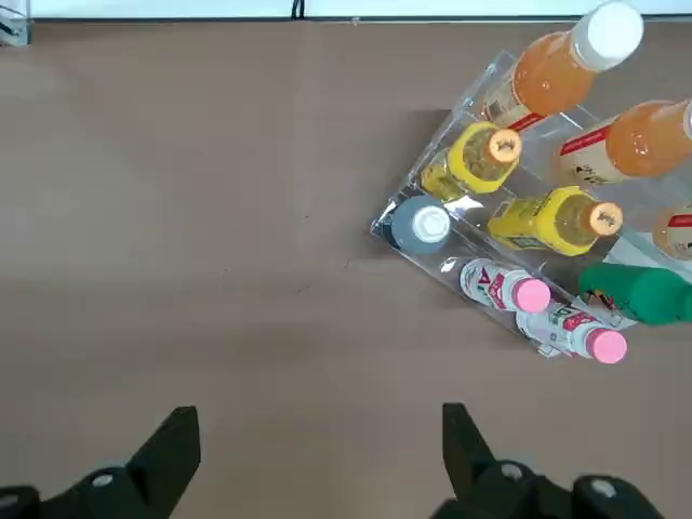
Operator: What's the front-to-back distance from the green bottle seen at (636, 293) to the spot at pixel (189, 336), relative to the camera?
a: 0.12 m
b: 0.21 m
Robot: b
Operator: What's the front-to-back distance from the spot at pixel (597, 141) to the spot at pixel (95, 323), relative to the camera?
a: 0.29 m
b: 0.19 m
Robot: a
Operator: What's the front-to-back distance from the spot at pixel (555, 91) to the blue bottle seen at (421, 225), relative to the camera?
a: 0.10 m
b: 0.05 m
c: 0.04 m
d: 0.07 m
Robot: a
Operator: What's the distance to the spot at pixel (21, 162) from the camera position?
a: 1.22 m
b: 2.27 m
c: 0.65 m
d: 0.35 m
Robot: c
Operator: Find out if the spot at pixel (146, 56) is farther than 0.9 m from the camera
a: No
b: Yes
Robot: a
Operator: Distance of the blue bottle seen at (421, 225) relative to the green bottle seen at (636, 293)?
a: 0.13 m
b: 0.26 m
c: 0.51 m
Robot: b
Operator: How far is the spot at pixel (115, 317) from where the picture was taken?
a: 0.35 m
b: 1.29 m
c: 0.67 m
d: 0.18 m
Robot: c
